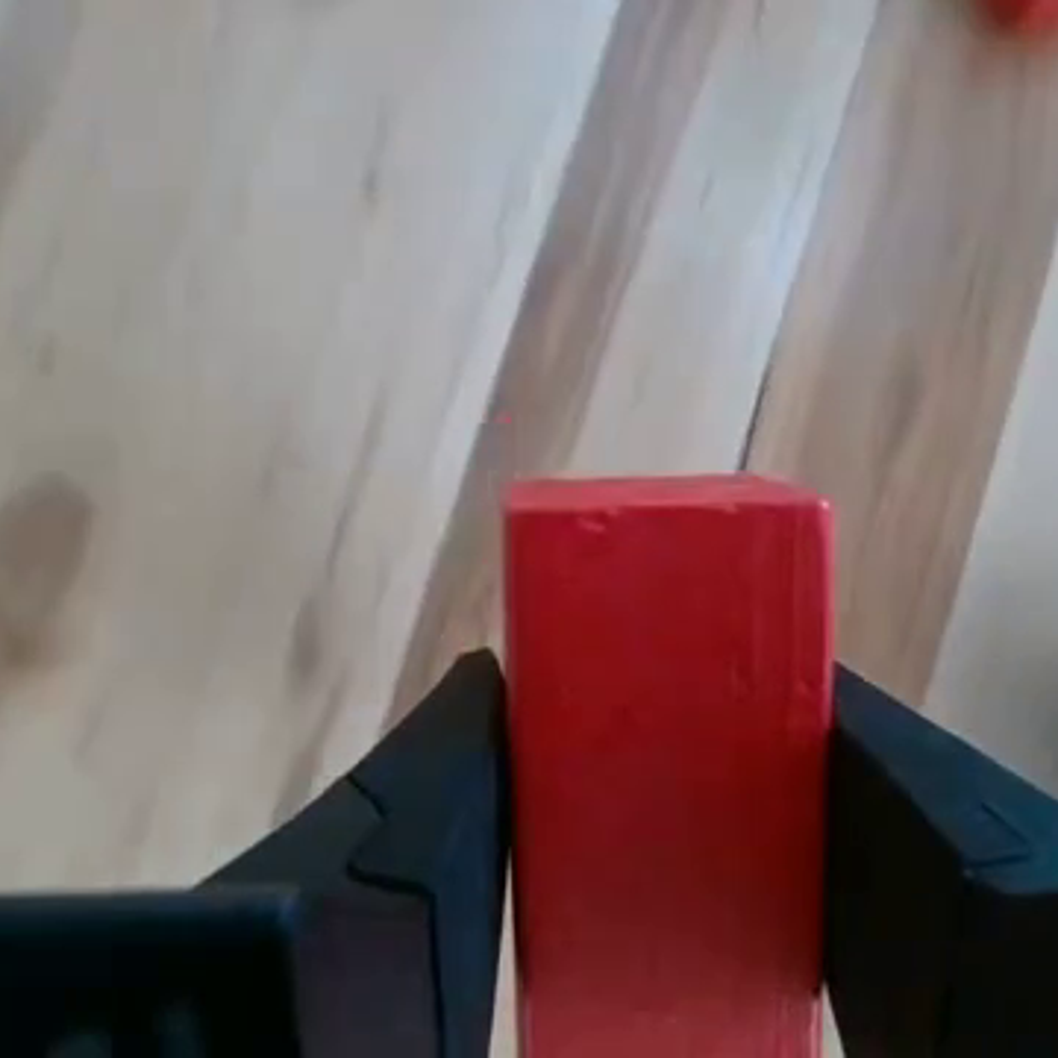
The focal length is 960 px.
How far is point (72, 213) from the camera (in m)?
0.161
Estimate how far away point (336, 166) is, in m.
0.164
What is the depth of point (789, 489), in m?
0.091
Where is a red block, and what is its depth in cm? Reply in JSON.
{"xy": [668, 568], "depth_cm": 8.0}
